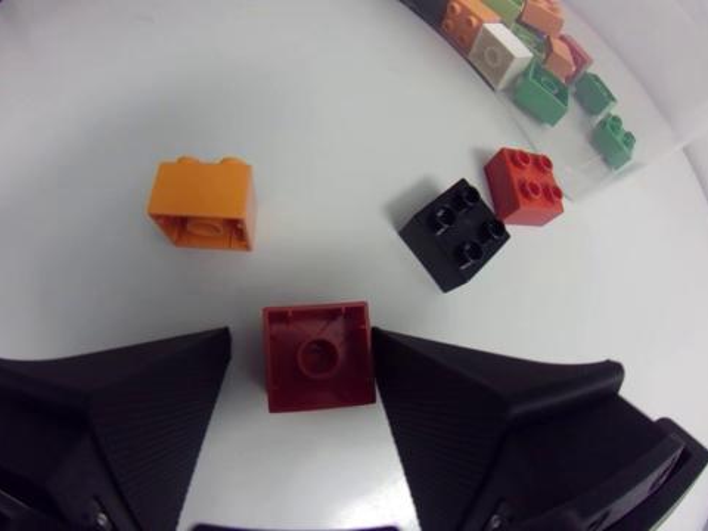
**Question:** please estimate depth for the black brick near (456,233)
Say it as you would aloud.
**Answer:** twelve centimetres

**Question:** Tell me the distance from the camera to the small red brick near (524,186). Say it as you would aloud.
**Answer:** thirteen centimetres

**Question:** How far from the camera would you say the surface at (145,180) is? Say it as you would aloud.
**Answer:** twelve centimetres

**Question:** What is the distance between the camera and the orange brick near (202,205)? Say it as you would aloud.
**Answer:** nine centimetres

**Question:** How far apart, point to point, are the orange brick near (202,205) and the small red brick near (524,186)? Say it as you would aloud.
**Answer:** thirteen centimetres

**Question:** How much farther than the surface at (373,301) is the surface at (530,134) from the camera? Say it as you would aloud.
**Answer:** five centimetres

